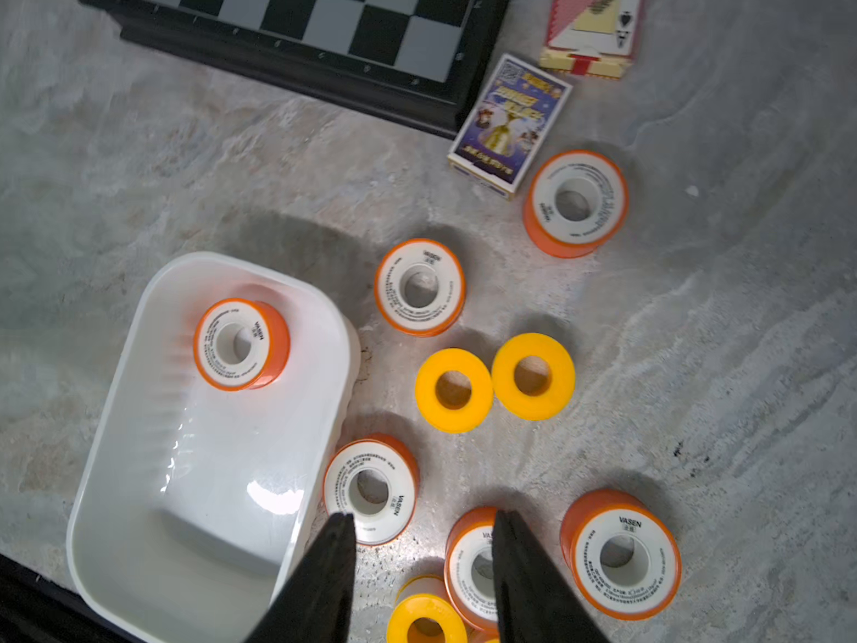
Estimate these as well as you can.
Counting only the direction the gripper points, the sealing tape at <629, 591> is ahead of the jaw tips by 9 cm.
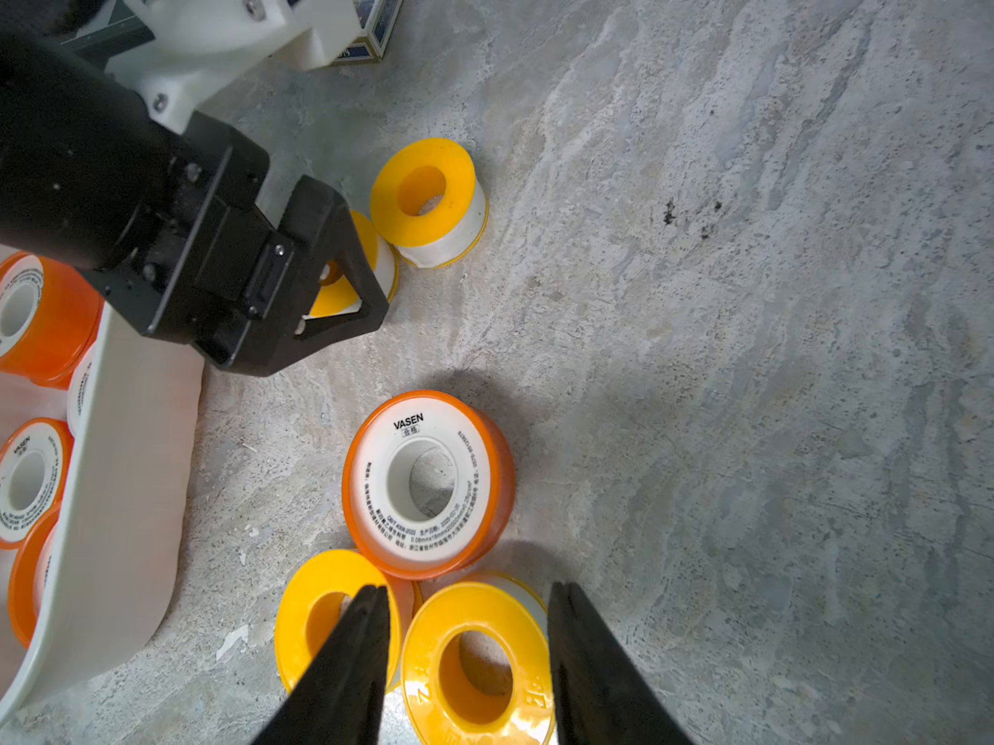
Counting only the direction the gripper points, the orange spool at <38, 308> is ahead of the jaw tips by 15 cm.
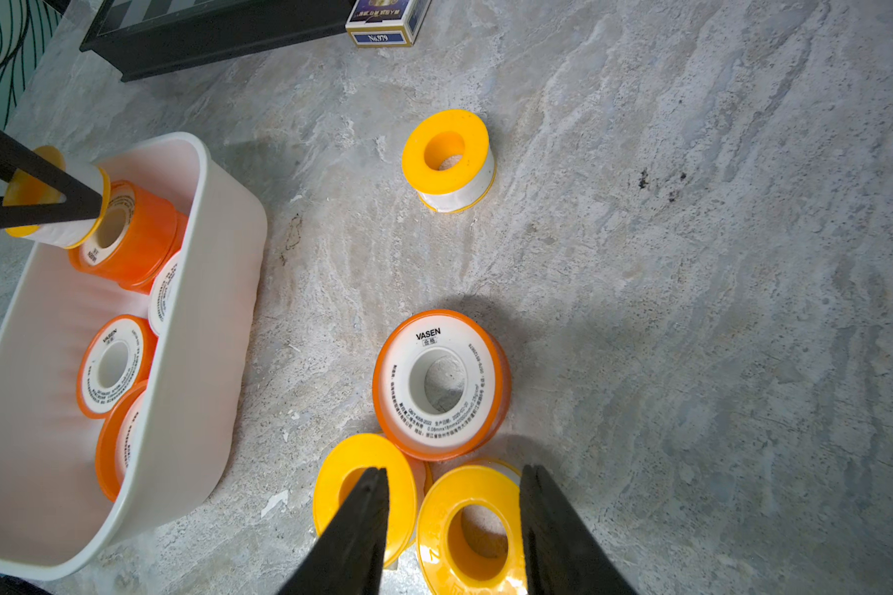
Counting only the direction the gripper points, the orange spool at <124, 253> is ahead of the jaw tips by 15 cm.
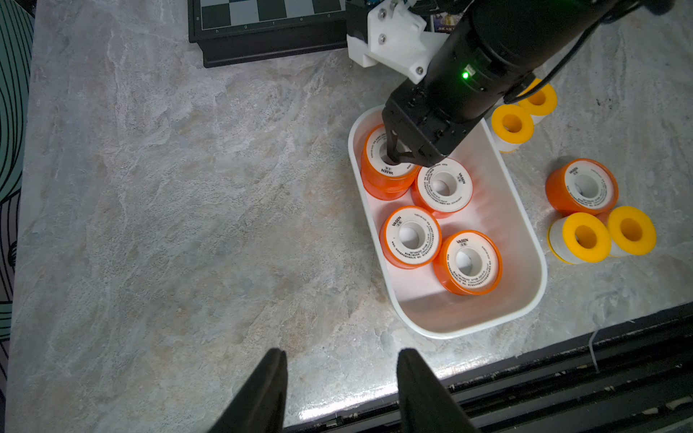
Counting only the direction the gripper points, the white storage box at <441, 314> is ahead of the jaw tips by 14 cm.
